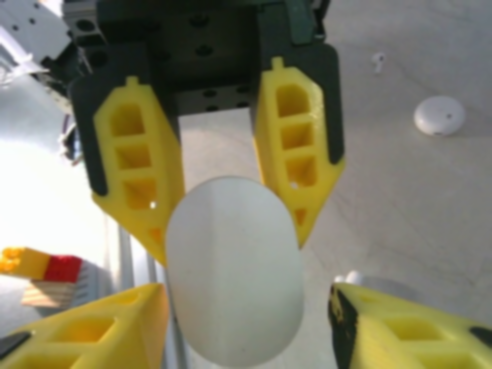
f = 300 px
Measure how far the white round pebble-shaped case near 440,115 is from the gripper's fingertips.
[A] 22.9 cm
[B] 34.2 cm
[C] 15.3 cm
B
